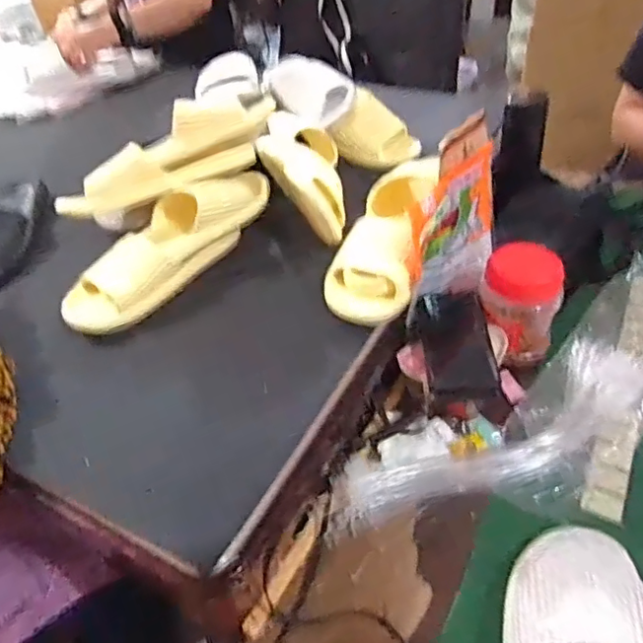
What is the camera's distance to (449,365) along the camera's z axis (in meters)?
0.799

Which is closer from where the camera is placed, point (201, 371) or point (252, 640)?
point (252, 640)

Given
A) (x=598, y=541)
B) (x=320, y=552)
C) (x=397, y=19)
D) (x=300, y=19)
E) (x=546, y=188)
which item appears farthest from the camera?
(x=300, y=19)

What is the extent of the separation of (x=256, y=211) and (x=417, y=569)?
0.471 meters

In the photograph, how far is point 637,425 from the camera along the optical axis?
2.069 ft

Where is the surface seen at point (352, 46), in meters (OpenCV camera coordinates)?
(0.076, -0.676, 1.396)

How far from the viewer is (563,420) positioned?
2.121 ft

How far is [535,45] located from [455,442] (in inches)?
74.46

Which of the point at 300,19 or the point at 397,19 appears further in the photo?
the point at 300,19

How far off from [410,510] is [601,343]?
0.332 metres

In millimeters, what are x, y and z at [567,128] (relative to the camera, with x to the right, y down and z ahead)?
(943, -739, 2178)

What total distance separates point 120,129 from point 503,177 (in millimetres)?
706

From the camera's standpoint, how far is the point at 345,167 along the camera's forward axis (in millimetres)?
965

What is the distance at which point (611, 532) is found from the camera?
56.7 cm

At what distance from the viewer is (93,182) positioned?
0.730 metres

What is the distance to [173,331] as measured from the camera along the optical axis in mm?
586

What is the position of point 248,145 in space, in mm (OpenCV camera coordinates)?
(-101, -243, 786)

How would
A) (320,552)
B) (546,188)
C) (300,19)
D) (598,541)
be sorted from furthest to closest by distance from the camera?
(300,19) → (546,188) → (320,552) → (598,541)

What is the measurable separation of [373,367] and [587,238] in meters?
0.431

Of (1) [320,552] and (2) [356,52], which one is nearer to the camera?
(1) [320,552]

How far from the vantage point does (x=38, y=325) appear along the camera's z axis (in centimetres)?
70.7

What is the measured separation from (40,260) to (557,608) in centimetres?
74.3

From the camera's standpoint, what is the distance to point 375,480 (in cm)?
62.1
